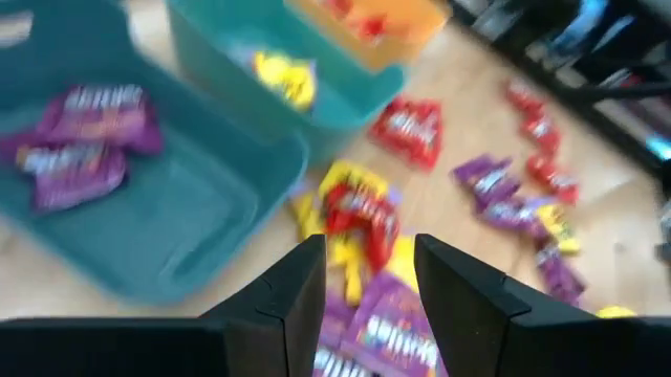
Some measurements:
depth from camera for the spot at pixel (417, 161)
approximately 0.374 m
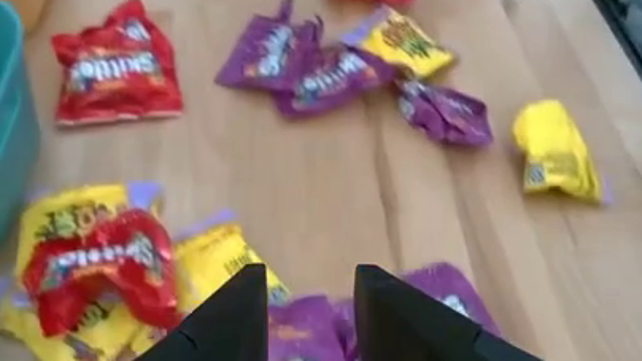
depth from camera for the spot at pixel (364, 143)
approximately 0.352 m
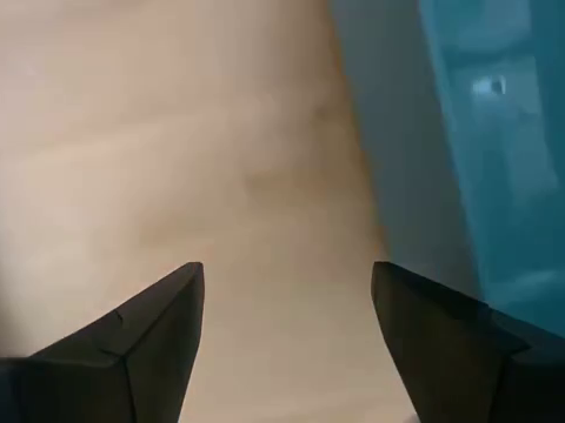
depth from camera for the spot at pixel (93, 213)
approximately 0.139 m
